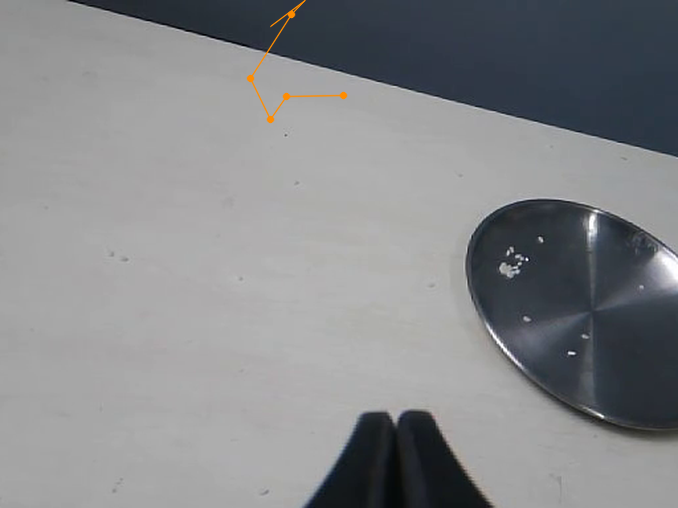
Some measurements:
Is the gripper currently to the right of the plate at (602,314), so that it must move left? No.
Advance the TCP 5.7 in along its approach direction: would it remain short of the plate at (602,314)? Yes.
